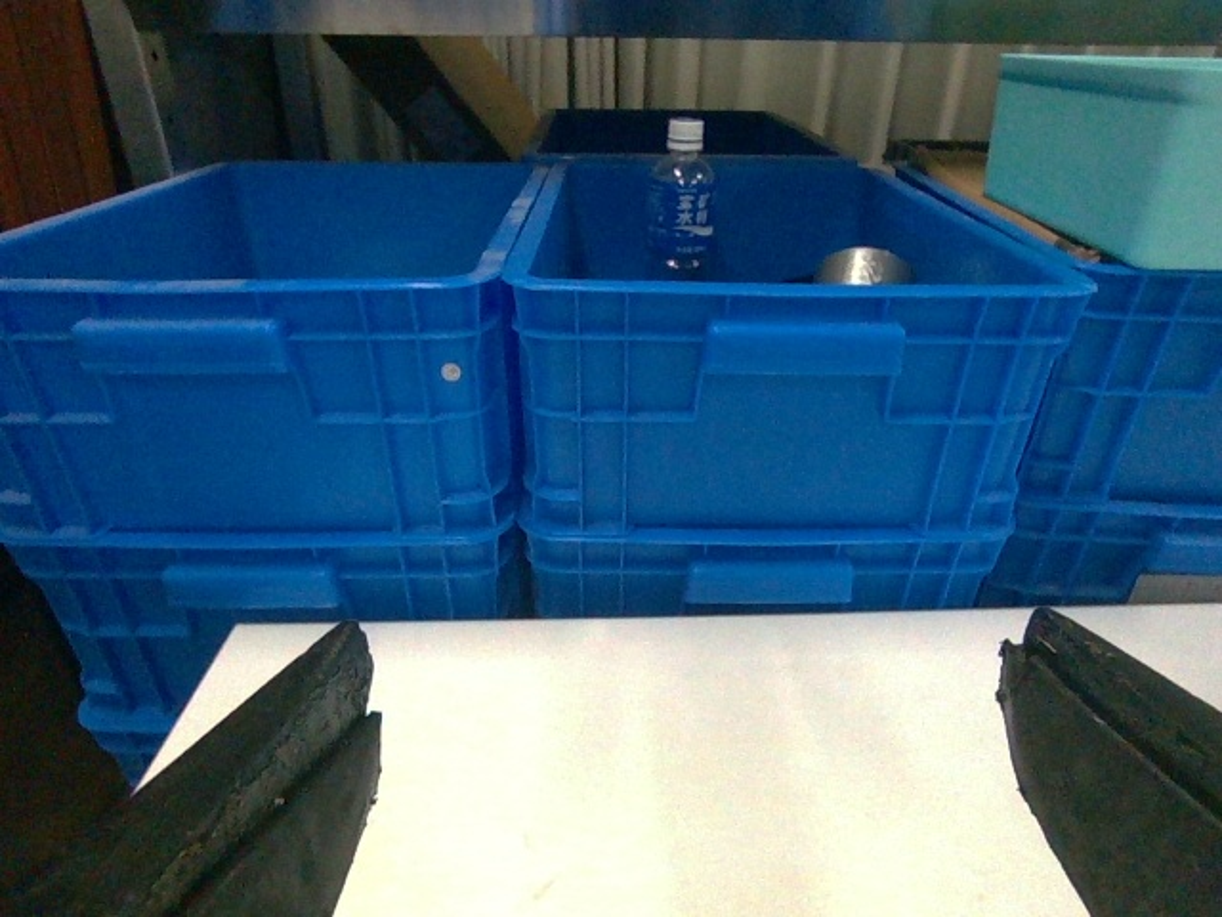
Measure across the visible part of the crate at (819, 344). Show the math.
Actual size ≈ 29.9 cm
Edges: (522, 346), (1064, 343)
Size in the image = √((1064 - 522)² + (346 - 343)²) = 542 px
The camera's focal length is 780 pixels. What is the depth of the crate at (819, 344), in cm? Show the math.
Depth = focal length · actual size / size in the image = 780 · 29.9 / 542 = 43.0 cm
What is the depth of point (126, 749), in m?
0.56
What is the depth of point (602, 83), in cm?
171.4
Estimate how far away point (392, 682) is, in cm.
44.2
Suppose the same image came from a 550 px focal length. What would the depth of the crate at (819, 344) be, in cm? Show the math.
Depth = focal length · actual size / size in the image = 550 · 29.9 / 542 = 30.3 cm
